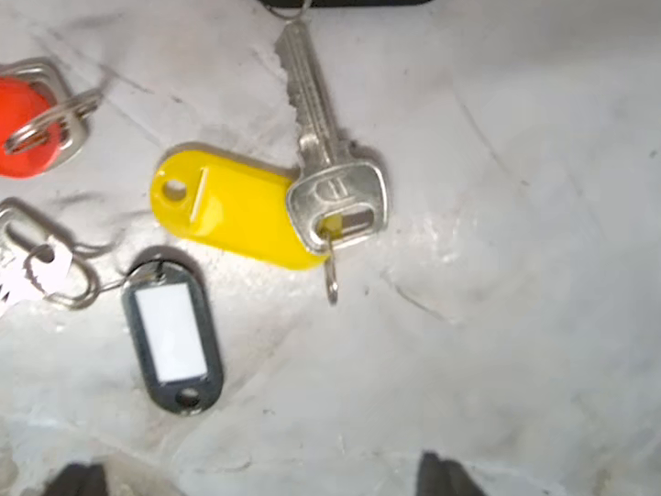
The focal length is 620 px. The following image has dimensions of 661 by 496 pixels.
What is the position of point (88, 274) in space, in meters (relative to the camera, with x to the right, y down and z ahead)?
(-0.065, 0.006, 0.162)

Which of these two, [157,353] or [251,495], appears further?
[251,495]

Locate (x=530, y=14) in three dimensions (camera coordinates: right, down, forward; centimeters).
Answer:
(4.4, -4.9, 13.6)

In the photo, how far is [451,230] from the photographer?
0.161 m

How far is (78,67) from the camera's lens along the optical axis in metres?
0.136

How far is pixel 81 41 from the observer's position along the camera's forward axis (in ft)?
0.437

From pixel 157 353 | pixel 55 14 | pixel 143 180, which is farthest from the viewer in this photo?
pixel 157 353

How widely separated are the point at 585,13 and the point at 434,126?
39mm

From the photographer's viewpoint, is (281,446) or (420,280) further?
(281,446)

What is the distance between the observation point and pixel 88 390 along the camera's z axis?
0.181 meters

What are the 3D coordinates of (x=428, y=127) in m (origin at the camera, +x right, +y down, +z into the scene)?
(0.023, -0.027, 0.148)

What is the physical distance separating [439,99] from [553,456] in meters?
0.109

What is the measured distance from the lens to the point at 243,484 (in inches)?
7.90

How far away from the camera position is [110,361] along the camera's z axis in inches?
6.96

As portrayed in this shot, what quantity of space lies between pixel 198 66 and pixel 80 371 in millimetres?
93

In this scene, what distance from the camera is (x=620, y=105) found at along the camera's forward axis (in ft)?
0.484

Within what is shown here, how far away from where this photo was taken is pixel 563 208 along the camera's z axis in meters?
0.160

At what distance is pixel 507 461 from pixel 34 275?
0.473 ft

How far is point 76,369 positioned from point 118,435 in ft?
0.081

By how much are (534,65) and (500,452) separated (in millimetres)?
108

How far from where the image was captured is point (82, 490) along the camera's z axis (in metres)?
0.090

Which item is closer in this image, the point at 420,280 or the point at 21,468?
the point at 420,280

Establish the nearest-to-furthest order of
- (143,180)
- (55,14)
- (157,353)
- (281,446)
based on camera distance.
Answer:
(55,14), (143,180), (157,353), (281,446)
